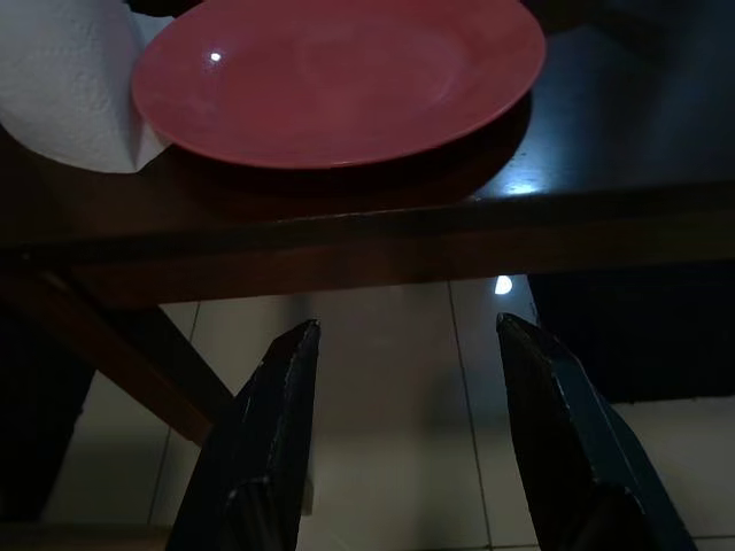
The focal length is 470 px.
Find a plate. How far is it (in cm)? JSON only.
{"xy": [271, 83], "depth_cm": 26.8}
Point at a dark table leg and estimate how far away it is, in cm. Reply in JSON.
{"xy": [136, 347], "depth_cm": 29.5}
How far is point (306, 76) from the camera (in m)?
0.271
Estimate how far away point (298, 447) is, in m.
0.082
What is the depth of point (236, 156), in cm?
19.7
